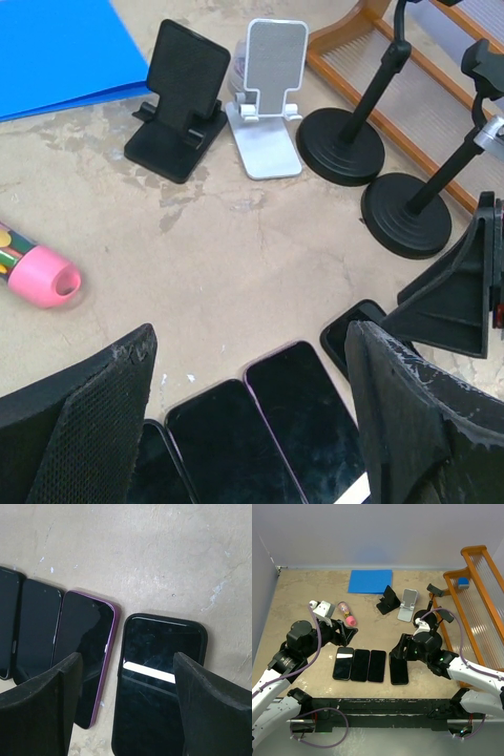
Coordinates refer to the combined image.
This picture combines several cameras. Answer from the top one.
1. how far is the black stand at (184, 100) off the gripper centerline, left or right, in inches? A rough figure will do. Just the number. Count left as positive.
3
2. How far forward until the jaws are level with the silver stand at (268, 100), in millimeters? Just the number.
360
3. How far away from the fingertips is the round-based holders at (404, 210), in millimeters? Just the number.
401
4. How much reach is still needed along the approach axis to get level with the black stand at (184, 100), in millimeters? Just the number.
312
